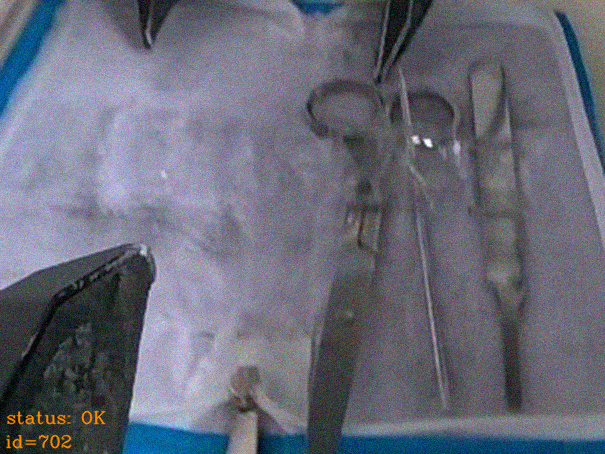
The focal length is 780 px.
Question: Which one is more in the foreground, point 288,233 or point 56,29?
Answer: point 288,233

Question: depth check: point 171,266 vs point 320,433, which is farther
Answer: point 171,266

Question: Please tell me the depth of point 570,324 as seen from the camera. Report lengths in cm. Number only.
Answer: 18.3

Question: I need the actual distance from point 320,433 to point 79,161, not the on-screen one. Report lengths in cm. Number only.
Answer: 10.5

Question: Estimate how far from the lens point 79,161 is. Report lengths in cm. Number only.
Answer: 22.0

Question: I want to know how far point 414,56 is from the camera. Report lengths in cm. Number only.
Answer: 25.0

